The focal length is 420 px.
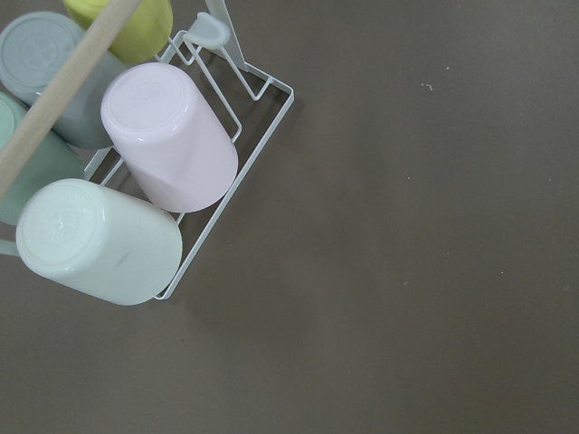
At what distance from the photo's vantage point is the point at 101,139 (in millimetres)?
308

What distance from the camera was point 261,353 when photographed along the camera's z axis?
1.208 ft

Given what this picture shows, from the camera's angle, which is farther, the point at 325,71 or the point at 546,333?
the point at 325,71

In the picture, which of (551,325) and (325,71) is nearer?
(551,325)

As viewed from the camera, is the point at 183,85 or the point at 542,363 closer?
the point at 183,85

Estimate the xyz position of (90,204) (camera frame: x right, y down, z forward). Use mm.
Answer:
(-110, -8, 232)

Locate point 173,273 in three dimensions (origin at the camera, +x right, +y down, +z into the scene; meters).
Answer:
(-0.082, 0.038, 0.297)

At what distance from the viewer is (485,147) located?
387 mm

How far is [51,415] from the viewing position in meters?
0.370

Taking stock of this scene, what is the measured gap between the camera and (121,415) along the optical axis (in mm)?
366

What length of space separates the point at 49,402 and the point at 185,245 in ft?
0.598

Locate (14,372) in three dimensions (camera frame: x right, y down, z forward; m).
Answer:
(-0.250, 0.139, 0.378)

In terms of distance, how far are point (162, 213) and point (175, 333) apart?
13.3 centimetres

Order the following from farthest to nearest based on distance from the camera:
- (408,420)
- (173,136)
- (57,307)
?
(57,307)
(408,420)
(173,136)

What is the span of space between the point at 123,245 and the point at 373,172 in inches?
9.22

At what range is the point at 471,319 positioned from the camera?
36.2 cm

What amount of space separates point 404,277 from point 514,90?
20.5 cm

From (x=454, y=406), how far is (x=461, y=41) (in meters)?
0.335

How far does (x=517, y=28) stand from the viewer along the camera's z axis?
15.95 inches

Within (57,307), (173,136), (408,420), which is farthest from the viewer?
(57,307)

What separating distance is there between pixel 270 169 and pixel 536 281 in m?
0.256

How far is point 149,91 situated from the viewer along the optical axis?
0.243 m

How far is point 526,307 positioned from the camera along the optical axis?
36.1cm
